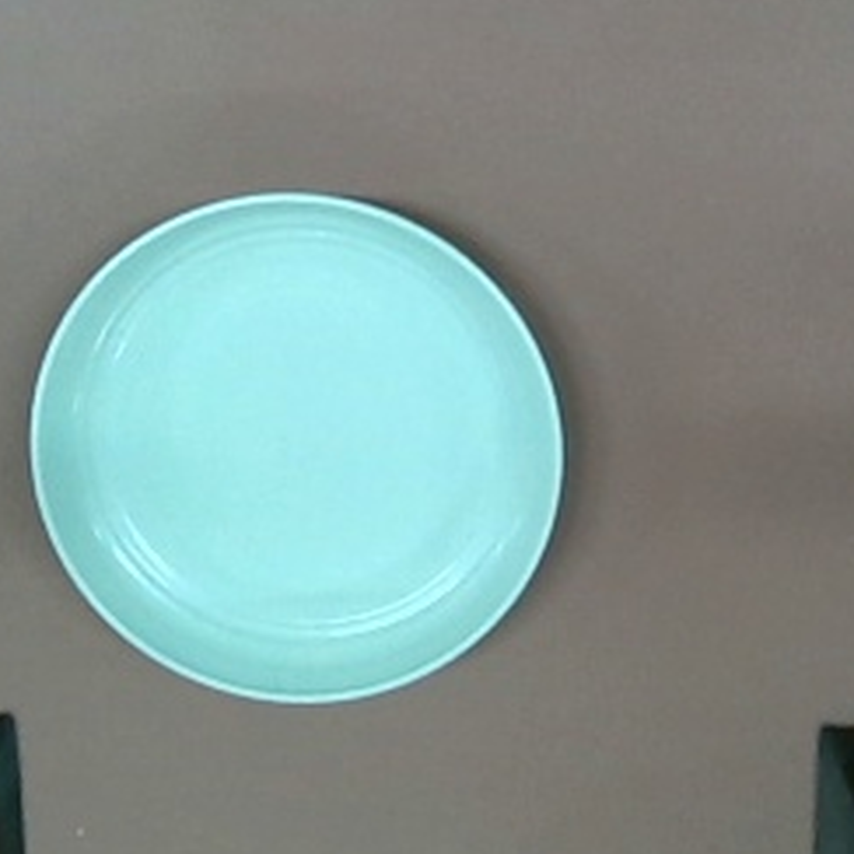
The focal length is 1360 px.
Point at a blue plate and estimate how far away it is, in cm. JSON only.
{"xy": [295, 439], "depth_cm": 52.5}
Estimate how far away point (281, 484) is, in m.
0.528
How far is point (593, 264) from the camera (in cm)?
51.5
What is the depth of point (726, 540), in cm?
53.4
